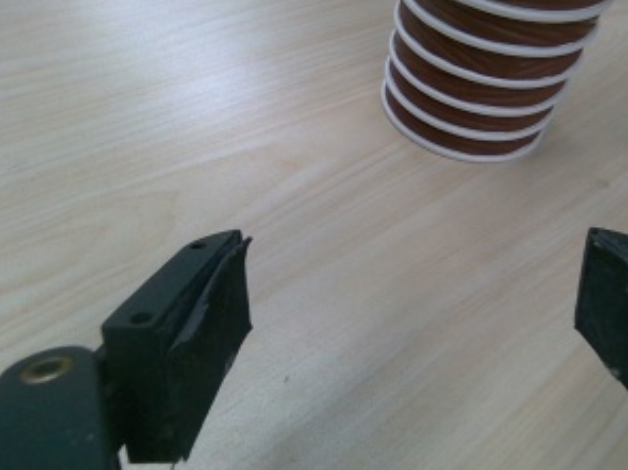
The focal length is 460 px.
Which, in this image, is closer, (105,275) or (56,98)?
(105,275)

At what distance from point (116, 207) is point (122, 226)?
0.035 feet

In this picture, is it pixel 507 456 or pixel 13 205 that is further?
pixel 13 205

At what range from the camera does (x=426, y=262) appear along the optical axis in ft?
0.592

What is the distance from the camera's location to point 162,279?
0.080m

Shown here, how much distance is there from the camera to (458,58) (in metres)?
0.179

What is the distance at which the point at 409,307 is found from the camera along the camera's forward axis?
0.554 feet

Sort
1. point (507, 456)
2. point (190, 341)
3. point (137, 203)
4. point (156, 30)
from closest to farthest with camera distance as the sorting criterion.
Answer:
point (190, 341) → point (507, 456) → point (137, 203) → point (156, 30)

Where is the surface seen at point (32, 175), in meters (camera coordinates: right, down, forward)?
(-0.114, -0.025, 0.203)

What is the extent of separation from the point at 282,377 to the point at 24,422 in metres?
0.101

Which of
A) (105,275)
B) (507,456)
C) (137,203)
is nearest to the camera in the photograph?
(507,456)

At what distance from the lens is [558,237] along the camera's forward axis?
189mm

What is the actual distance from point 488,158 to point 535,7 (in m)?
0.073

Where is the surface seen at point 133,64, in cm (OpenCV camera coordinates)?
(-9.3, -8.9, 25.0)

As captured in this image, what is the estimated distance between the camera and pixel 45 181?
0.659ft

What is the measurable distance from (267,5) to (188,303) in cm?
26.9

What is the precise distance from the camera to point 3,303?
16.9cm

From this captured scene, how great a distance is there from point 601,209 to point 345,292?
0.128m

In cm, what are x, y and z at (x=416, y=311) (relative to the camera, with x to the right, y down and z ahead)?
(3.8, 2.8, 16.8)

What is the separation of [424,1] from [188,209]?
0.126 metres

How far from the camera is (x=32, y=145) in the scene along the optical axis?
8.39 inches

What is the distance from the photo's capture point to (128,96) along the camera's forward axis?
9.25 inches
